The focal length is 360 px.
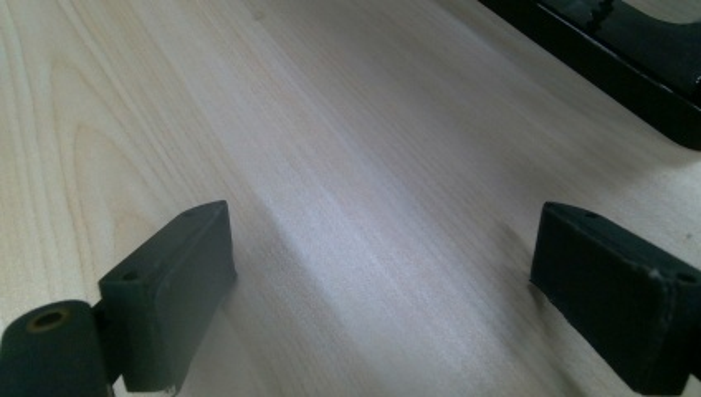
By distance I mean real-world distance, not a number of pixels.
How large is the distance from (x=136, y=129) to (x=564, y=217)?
0.441 feet

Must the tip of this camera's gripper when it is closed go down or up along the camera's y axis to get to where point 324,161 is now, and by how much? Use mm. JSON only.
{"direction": "up", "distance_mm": 21}

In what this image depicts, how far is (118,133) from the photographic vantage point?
0.411 ft

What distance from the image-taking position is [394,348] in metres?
0.09

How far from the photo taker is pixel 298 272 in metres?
0.10

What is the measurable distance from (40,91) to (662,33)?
22.8 centimetres

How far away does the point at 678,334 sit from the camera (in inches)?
2.29

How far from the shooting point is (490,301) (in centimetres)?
9.7

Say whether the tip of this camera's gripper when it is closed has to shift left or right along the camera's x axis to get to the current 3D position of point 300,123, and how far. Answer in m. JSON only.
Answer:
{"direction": "left", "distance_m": 0.026}

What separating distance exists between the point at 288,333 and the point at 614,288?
73mm

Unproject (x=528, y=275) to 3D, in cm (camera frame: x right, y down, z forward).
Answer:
(5.0, 2.1, 10.0)

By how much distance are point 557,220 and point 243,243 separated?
0.08 meters

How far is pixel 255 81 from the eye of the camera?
0.14 m

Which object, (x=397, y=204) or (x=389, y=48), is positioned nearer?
(x=397, y=204)

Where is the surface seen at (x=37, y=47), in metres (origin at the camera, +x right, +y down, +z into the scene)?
(-0.128, -0.063, 0.147)

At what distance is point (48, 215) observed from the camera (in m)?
0.11

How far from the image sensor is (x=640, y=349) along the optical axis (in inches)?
2.42

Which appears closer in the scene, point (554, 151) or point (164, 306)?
point (164, 306)

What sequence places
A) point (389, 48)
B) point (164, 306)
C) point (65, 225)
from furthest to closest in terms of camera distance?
point (389, 48), point (65, 225), point (164, 306)

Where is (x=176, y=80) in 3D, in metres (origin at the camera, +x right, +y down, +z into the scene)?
(-0.066, -0.046, 0.137)

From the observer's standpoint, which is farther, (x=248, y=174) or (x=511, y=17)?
(x=511, y=17)

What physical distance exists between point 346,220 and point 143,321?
0.06 m

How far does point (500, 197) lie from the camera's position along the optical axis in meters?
0.11

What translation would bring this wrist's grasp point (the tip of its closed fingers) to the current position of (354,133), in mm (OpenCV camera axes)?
(-7, -31, 12)

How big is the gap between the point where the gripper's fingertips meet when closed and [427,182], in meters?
0.02

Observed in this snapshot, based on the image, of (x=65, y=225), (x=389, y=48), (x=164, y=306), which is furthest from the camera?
(x=389, y=48)
